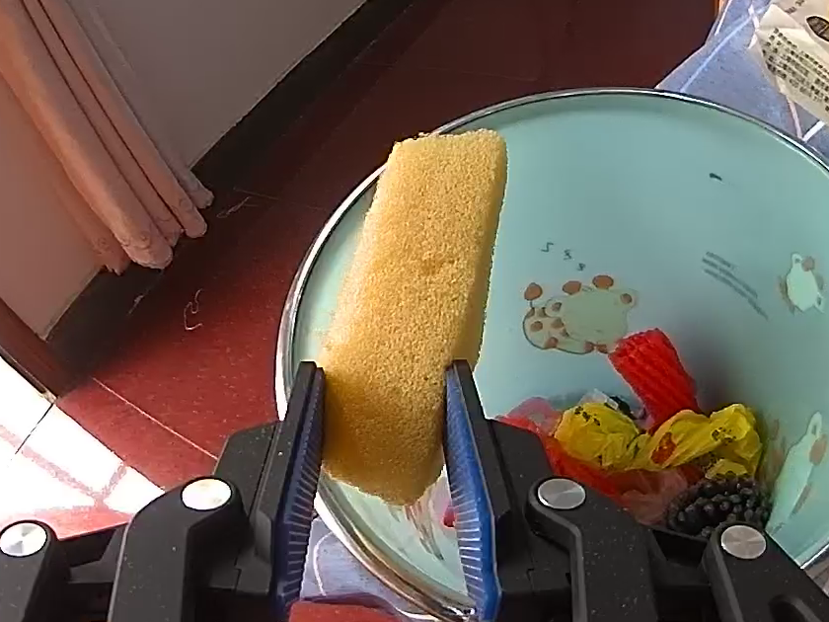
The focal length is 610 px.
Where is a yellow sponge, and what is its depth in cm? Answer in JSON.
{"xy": [415, 287], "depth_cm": 12.9}
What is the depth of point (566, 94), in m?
0.256
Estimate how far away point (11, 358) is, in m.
0.899
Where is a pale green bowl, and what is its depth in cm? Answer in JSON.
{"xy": [651, 207], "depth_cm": 28.0}
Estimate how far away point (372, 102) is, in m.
1.429
